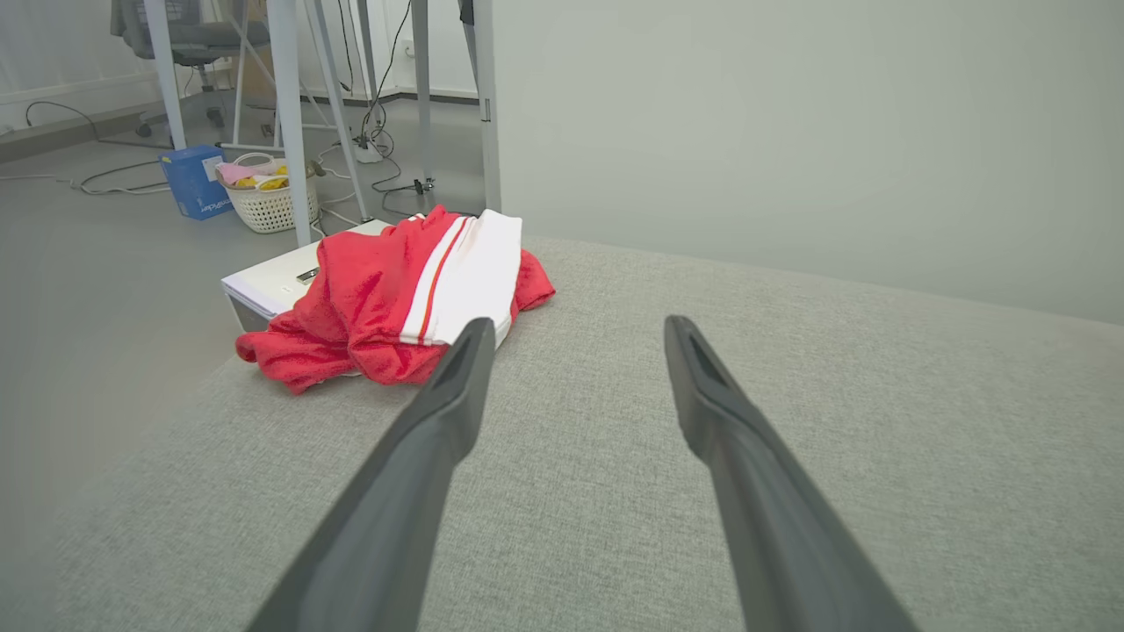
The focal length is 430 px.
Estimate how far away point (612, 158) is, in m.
0.651
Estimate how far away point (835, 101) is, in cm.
52.4
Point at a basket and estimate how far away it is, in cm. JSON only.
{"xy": [263, 207], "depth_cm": 118.9}
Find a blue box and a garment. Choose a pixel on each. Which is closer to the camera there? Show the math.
Blue box: at (189, 165), depth: about 122.7 cm
Garment: at (407, 282), depth: about 28.8 cm
Compare the depths: 28.8 < 122.7
Answer: garment
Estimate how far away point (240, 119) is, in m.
2.087
